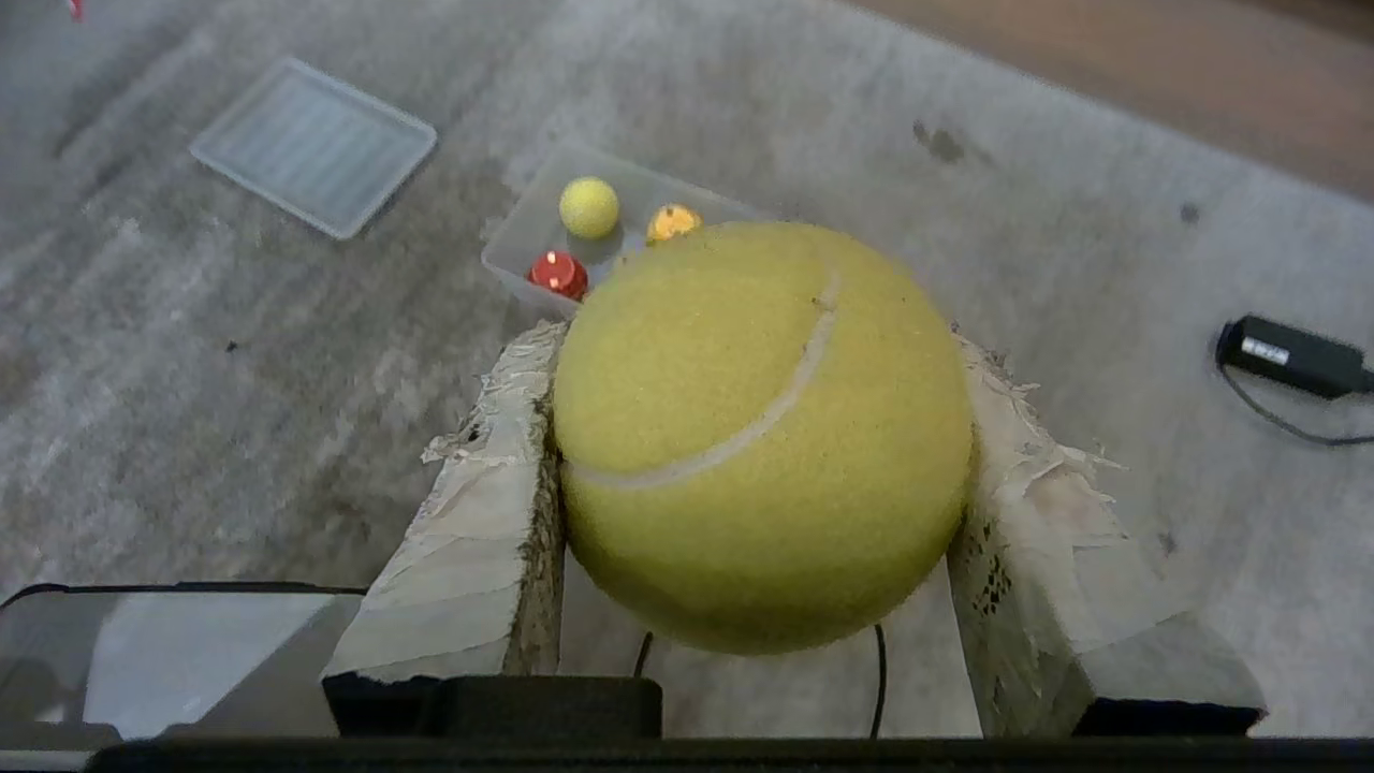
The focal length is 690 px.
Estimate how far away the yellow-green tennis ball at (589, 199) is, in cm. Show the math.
True span ≈ 6.7 cm
Edge pixels: (589, 177), (589, 238)
Span in the image = 238 - 177 = 61 px
Depth = focal length × true span / span in the image = 690 × 6.7 / 61 = 75.8 cm
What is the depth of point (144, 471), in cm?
73.5
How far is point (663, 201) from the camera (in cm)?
75.2
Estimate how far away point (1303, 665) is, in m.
0.633
